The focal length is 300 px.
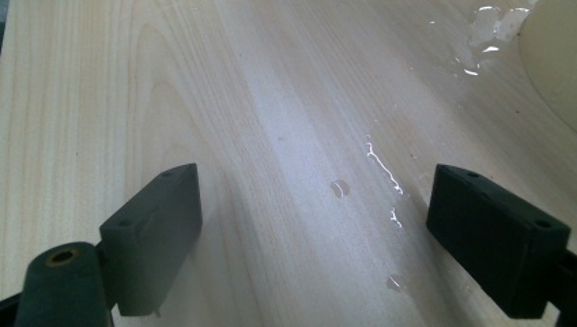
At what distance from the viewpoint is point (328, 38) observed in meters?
0.149

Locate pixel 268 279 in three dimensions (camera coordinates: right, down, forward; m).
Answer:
(-0.006, 0.037, 0.094)

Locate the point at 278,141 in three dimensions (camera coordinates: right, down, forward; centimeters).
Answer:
(-0.4, -0.9, 12.0)

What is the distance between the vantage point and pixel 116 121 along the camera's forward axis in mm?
125

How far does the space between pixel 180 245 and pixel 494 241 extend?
75 millimetres

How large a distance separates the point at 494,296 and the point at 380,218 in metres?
0.041

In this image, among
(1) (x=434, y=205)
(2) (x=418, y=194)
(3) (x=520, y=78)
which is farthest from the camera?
(3) (x=520, y=78)

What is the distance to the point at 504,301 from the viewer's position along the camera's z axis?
0.213ft

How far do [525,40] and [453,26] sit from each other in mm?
33

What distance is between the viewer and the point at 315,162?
0.115 meters

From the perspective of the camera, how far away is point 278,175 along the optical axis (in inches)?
4.42

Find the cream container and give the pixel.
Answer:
(551, 61)

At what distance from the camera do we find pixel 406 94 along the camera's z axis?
0.131m

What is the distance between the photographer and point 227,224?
0.339ft

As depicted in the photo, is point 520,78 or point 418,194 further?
point 520,78

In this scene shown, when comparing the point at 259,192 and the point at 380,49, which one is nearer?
the point at 259,192

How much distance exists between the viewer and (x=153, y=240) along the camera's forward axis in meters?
0.062

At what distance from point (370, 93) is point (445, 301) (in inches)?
3.36
